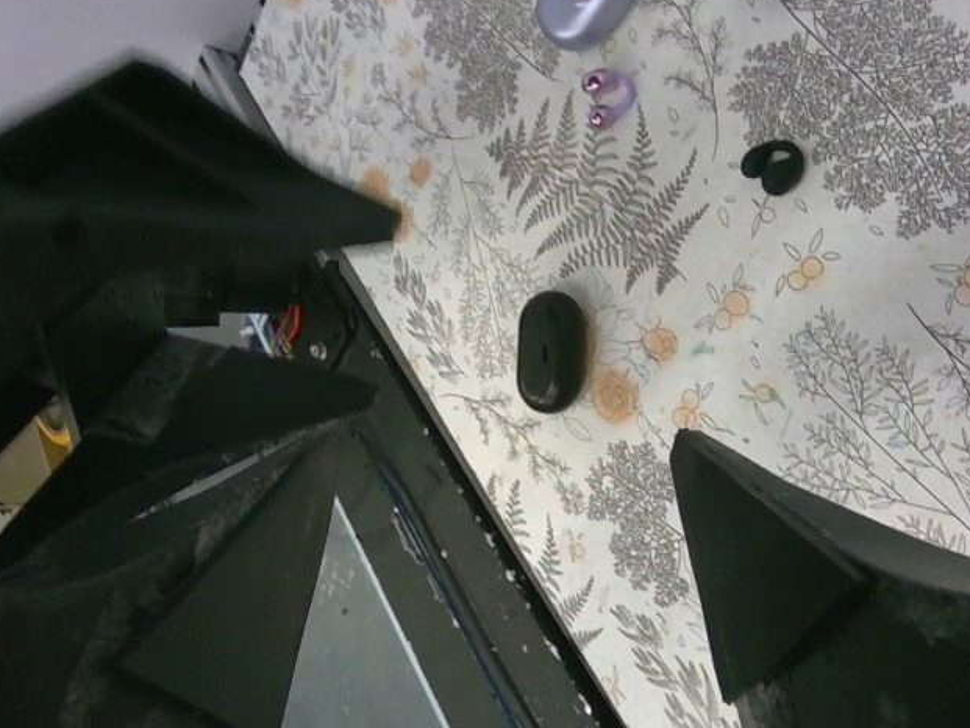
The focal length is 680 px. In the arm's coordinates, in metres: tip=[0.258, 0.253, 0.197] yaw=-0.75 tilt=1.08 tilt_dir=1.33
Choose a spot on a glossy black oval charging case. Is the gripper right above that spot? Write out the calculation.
Glossy black oval charging case: pixel (553, 325)
Spot straight below the gripper: (813, 402)
Gap right in the image ≈ -0.128 m
Gap up in the image ≈ 0.038 m
Image right, in the arm's axes = (cos(yaw), sin(yaw)) = (cos(-0.75), sin(-0.75)) = (0.732, -0.682)
Image up, in the arm's axes = (-sin(yaw), cos(yaw)) = (0.682, 0.732)
Move = gap right × image right + gap up × image up = -0.128 × (0.732, -0.682) + 0.038 × (0.682, 0.732) = (-0.068, 0.115) m
Target = tip + move = (0.258, 0.253) + (-0.068, 0.115) = (0.190, 0.368) m
Length of the move = √((-0.068)² + 0.115²) = 0.134 m
Lined up (within 0.02 m)? 0.134 ≥ 0.02, so no
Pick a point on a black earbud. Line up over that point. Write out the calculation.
Black earbud: pixel (775, 161)
Spot straight below the gripper: (813, 402)
Gap right in the image ≈ -0.010 m
Gap up in the image ≈ 0.104 m
Image right, in the arm's axes = (cos(yaw), sin(yaw)) = (cos(-0.75), sin(-0.75)) = (0.732, -0.682)
Image up, in the arm's axes = (-sin(yaw), cos(yaw)) = (0.682, 0.732)
Move = gap right × image right + gap up × image up = -0.010 × (0.732, -0.682) + 0.104 × (0.682, 0.732) = (0.064, 0.083) m
Target = tip + move = (0.258, 0.253) + (0.064, 0.083) = (0.322, 0.336) m
Length of the move = √(0.064² + 0.083²) = 0.105 m
Lined up already (within 0.02 m)? 0.105 ≥ 0.02, so no
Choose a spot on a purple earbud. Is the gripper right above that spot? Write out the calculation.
Purple earbud: pixel (600, 80)
Spot straight below the gripper: (813, 402)
Gap right in the image ≈ -0.099 m
Gap up in the image ≈ 0.163 m
Image right, in the arm's axes = (cos(yaw), sin(yaw)) = (cos(-0.75), sin(-0.75)) = (0.732, -0.682)
Image up, in the arm's axes = (-sin(yaw), cos(yaw)) = (0.682, 0.732)
Move = gap right × image right + gap up × image up = -0.099 × (0.732, -0.682) + 0.163 × (0.682, 0.732) = (0.039, 0.187) m
Target = tip + move = (0.258, 0.253) + (0.039, 0.187) = (0.297, 0.440) m
Length of the move = √(0.039² + 0.187²) = 0.191 m
Lined up (within 0.02 m)? 0.191 ≥ 0.02, so no
